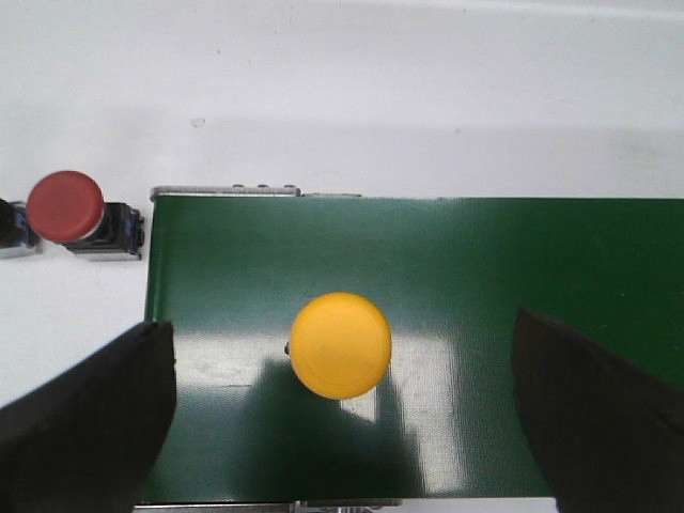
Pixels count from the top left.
How far away from the viewer does the point at (167, 87) sit? The depth is 14.5 inches.
Camera-wise, the point at (52, 419) or the point at (63, 86), which is closer? Pretty sure it's the point at (52, 419).
Is the point at (129, 63) located more distant from the camera compared to the point at (119, 248)? Yes or no? yes
How distant is the point at (167, 87) from the point at (52, 419)? My estimate is 13.2 inches.
Please report the distance between the lens and the point at (84, 432). That's 3.0 inches.
Not the pixel distance, the real one: how far is the point at (175, 139) from the point at (129, 63)? My estimate is 2.6 inches.
Please determine how far apart the point at (84, 432) and the point at (63, 86) are. It's about 13.9 inches.
Does the point at (175, 139) sit beyond the 30 inches mark from the camera? Yes or no? no
